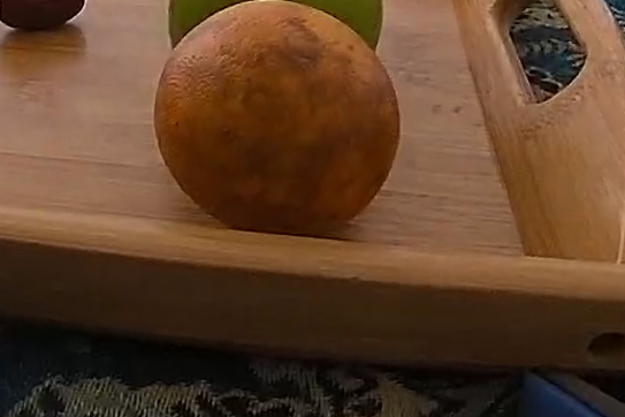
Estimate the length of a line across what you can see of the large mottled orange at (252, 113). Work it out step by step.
Real span ≈ 5.0 cm
Endpoints: (154, 104), (399, 128)
Apparent span = √((399 - 154)² + (128 - 104)²) = 246 px
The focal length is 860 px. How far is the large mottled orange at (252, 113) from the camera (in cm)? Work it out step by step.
Distance from the camera = focal length · real span / apparent span = 860 · 5.0 / 246 = 17.5 cm
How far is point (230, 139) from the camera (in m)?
0.163
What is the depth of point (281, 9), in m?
0.174
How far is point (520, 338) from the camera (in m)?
0.153
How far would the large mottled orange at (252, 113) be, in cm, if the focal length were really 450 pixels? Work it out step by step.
Distance from the camera = focal length · real span / apparent span = 450 · 5.0 / 246 = 9.1 cm
